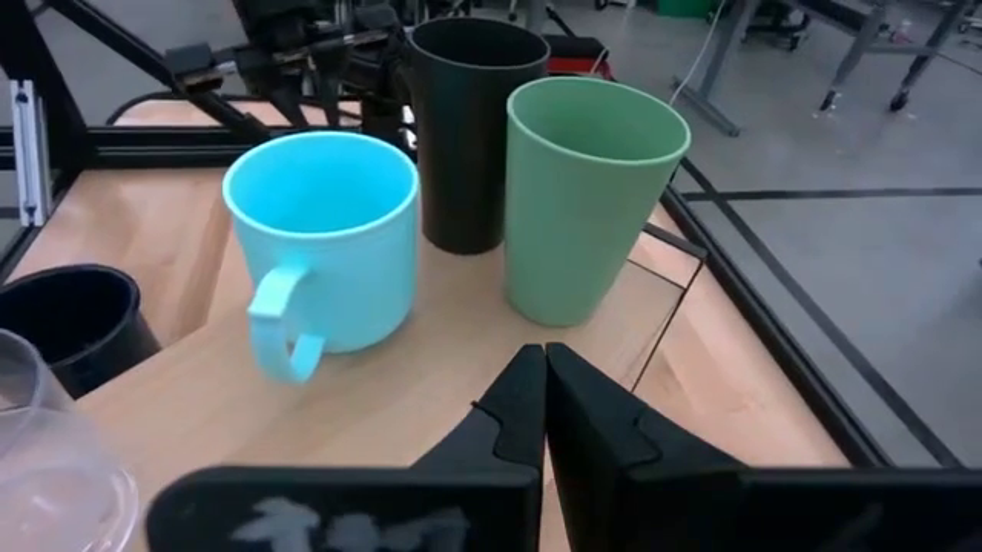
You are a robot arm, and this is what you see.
1. To guide a person at the camera from the cyan mug seen at (322, 186) to the black cup seen at (69, 305), do I say go right or left?
Left.
2. Stitching this image onto the right end of a panorama, would the black cup seen at (69, 305) sit nearer the stitch line than the far edge?
Yes.
